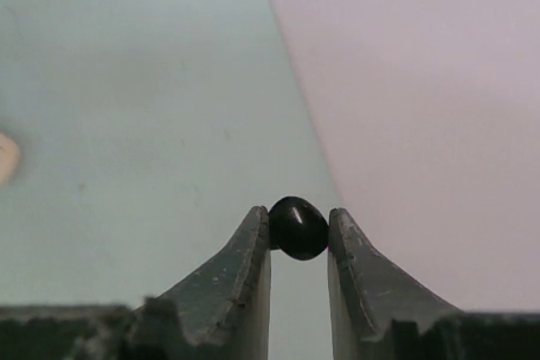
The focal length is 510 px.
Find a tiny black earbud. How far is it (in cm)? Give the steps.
Pixel: (299, 226)
Endpoints: (299, 198), (299, 259)
Apparent size = 259 - 198 = 61 px
Actual size ≈ 1.7 cm
Distance from the camera = focal length × actual size / apparent size = 510 × 1.7 / 61 = 14.2 cm
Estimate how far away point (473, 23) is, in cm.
60.8
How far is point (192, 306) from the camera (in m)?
0.080
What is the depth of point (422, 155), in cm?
67.7
